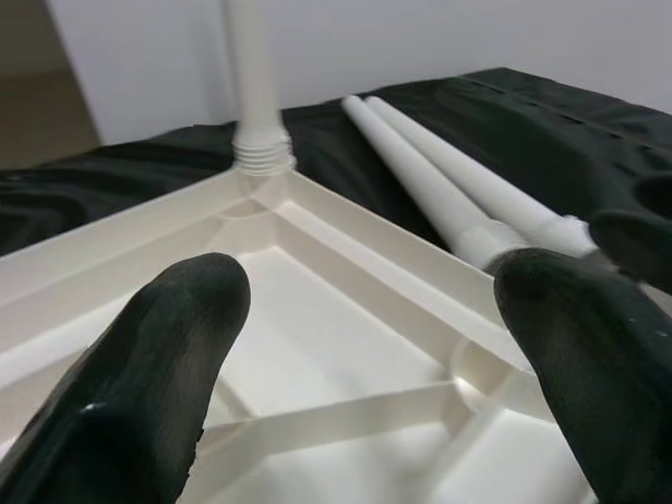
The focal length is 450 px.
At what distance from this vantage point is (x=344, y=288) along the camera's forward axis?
284 mm

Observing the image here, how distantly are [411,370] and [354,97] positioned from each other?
1.202 ft

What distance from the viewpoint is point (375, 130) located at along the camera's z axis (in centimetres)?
44.5

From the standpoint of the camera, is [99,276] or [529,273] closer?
[529,273]

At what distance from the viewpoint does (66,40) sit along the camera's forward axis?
0.434 metres

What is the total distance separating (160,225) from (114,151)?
0.704ft

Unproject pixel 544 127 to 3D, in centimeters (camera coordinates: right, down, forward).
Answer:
(23.6, -14.1, 49.9)

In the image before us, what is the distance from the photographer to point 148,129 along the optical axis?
1.645 ft

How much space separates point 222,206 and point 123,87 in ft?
0.816

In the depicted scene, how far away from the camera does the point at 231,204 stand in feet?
1.078

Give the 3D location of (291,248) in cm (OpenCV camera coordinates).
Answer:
(-3.0, -0.3, 31.4)

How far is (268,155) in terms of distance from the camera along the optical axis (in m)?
0.331

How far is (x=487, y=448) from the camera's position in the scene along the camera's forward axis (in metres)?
0.201

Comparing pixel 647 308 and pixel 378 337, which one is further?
pixel 378 337

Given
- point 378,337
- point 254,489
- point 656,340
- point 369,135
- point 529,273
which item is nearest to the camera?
point 656,340

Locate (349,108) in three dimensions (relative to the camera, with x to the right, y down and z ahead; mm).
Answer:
(16, -161, 499)

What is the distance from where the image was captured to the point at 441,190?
34.9cm

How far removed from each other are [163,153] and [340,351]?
1.054 ft

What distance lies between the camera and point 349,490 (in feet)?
0.613

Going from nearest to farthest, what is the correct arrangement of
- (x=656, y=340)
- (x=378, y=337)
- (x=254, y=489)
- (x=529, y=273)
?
(x=656, y=340) → (x=529, y=273) → (x=254, y=489) → (x=378, y=337)

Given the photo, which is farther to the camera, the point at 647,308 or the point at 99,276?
the point at 99,276

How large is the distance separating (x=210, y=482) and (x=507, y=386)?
144mm

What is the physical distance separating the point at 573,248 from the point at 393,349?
132 millimetres
